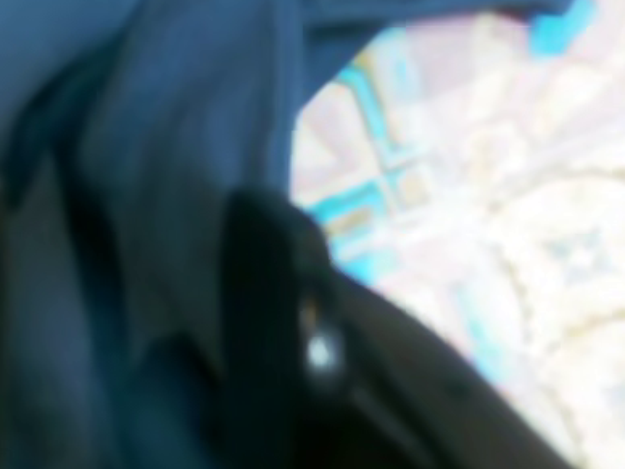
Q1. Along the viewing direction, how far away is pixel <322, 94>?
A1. I'd estimate 191 mm.

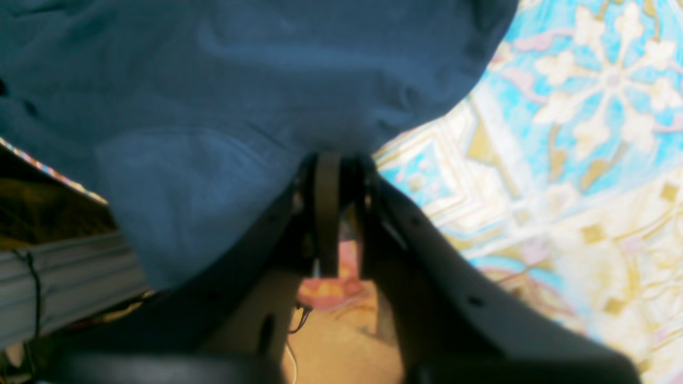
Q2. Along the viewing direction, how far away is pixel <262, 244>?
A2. I'd estimate 74 mm.

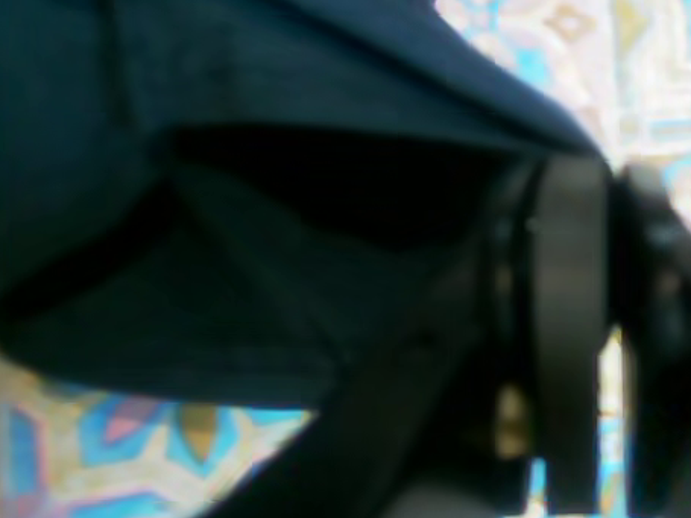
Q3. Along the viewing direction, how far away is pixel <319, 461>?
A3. I'd estimate 72 mm.

